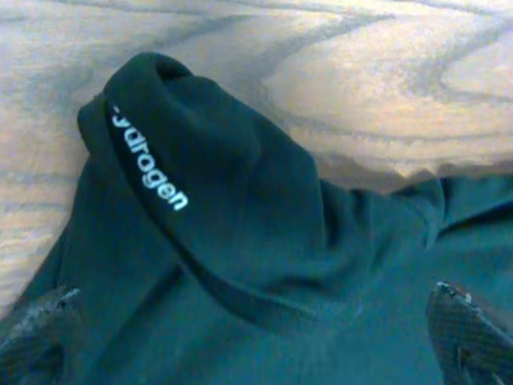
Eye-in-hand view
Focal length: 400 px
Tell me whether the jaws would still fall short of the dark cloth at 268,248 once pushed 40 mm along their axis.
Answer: Yes
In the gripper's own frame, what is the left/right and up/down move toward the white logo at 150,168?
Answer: 41 mm left and 1 mm up
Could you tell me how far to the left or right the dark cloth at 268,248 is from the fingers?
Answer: 4 mm right
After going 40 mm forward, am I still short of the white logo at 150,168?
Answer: Yes
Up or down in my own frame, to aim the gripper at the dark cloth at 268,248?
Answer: Down
